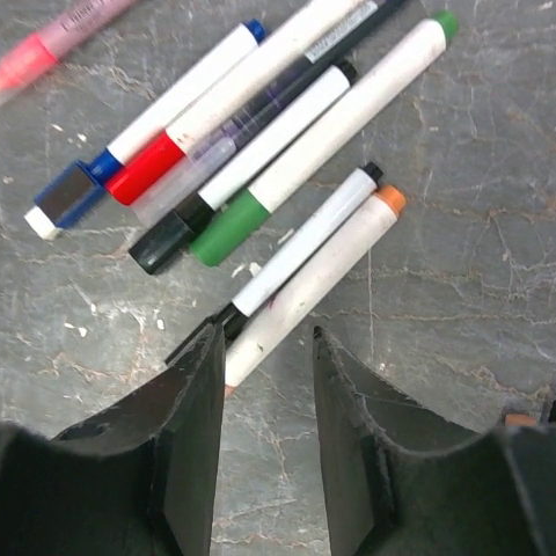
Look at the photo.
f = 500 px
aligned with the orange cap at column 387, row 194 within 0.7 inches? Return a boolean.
False
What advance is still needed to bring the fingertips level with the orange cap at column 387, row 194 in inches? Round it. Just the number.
2
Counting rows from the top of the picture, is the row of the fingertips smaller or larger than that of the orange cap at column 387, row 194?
Larger
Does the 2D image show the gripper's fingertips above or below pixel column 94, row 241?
Below
